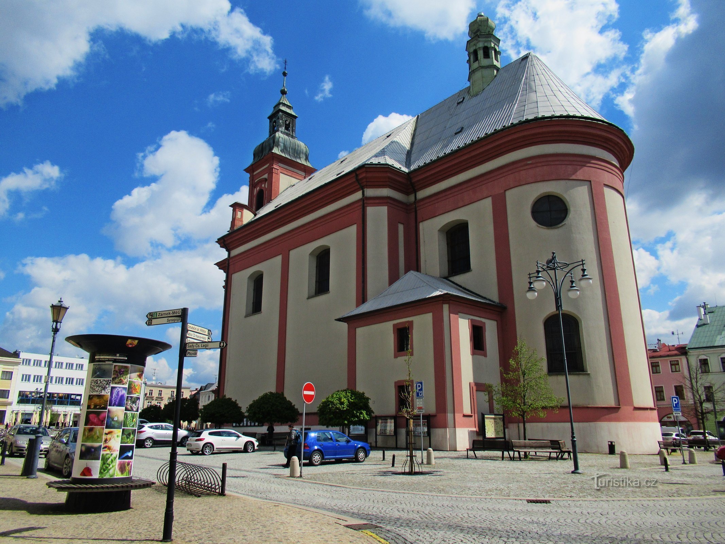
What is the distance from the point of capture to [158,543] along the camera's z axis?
6.39 metres

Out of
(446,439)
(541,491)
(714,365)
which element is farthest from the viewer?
(714,365)

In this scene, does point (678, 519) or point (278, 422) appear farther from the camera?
point (278, 422)

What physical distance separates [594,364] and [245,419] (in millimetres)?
21873

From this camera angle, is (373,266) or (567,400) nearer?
(567,400)

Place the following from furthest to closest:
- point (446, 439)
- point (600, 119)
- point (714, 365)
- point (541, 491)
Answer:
1. point (714, 365)
2. point (600, 119)
3. point (446, 439)
4. point (541, 491)

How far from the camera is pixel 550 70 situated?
28.6 metres

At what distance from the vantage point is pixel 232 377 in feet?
120

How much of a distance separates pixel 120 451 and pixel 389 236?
20.3 metres

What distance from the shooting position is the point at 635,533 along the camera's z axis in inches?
274

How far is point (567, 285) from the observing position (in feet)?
75.8

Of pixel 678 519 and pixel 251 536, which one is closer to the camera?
pixel 251 536

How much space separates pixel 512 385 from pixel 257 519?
53.0ft

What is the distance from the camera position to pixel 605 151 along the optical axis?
80.3ft

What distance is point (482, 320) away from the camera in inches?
889

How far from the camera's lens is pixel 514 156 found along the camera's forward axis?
24547 mm

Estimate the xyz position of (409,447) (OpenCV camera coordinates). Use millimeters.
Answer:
(1251, 4647, 13953)

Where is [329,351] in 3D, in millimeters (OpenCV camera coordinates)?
(-1821, 4356, 28812)

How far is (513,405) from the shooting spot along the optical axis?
19375mm

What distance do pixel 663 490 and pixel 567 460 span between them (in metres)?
6.55

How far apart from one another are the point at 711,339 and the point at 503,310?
4365 centimetres

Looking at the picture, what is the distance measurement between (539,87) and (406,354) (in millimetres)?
15514

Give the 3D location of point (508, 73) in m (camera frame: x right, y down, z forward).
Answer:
(8.33, -11.30, 29.98)
